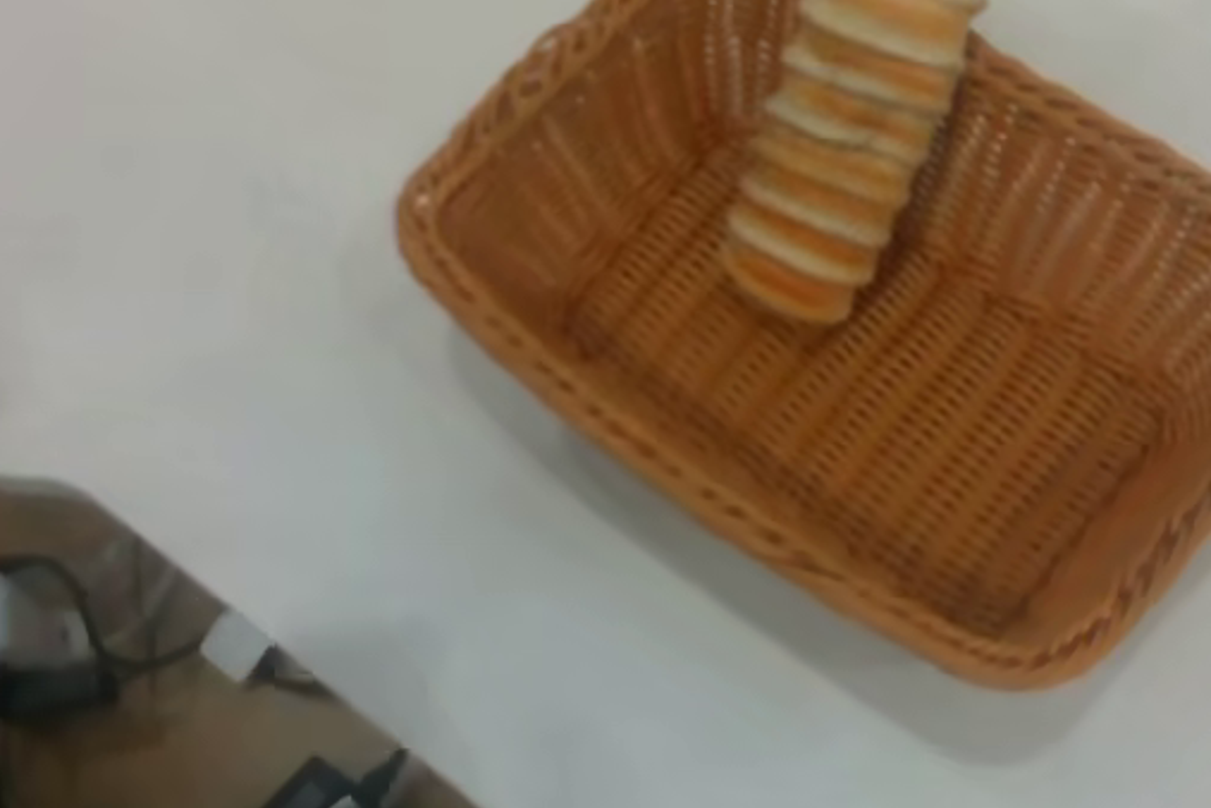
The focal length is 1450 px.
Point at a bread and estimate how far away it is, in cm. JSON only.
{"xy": [873, 63], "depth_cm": 50.3}
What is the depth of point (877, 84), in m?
0.505
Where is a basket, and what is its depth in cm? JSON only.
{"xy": [1095, 338], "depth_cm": 55.5}
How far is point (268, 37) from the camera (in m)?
0.648
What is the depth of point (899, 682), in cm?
52.9
